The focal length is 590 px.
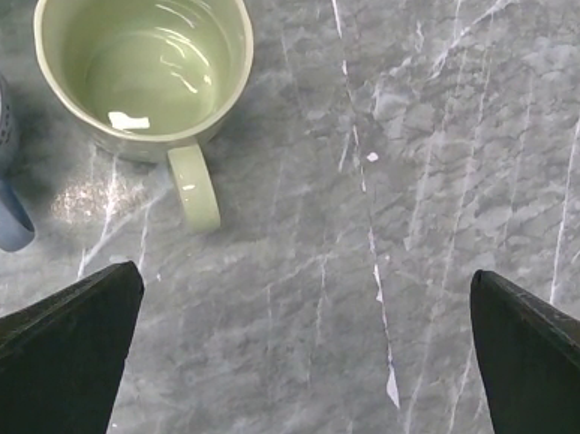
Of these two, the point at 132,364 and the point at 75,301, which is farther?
the point at 132,364

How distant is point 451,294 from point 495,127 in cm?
11.2

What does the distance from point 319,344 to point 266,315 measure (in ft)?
0.120

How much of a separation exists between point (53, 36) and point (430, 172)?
223 millimetres

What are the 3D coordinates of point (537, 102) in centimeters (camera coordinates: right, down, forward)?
(16.5, -7.7, 38.1)

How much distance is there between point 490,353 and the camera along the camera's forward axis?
128 millimetres

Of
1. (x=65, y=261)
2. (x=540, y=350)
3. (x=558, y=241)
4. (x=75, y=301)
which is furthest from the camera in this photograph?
(x=558, y=241)

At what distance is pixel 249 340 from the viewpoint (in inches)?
13.08

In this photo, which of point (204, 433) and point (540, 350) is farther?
point (204, 433)

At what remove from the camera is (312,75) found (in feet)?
1.146

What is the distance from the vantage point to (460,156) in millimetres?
367

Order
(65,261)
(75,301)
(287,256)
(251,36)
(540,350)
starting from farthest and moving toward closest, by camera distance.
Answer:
(287,256), (65,261), (251,36), (75,301), (540,350)

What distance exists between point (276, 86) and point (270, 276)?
0.111 meters

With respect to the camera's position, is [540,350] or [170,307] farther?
[170,307]

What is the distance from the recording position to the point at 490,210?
0.369 meters

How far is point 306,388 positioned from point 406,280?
8.7cm

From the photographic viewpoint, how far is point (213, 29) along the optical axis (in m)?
0.291

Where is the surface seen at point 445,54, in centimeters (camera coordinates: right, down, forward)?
(10.0, -10.4, 36.9)

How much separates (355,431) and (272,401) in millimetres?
54

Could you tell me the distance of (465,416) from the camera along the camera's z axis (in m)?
0.357

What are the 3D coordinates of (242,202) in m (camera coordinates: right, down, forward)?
(-0.027, -0.008, 0.336)

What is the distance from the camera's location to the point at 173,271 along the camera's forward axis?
1.069ft

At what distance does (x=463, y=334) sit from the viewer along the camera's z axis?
360 mm
